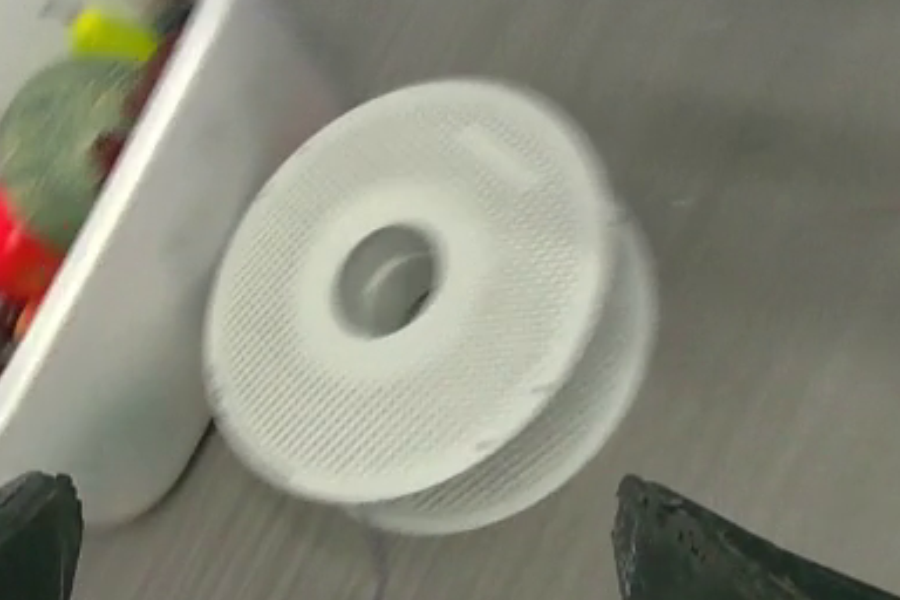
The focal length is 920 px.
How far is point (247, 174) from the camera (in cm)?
46.0
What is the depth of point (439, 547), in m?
0.416
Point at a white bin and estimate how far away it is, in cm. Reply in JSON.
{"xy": [99, 404], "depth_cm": 43.4}
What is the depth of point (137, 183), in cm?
38.7
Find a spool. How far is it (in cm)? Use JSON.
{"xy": [434, 308], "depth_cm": 37.9}
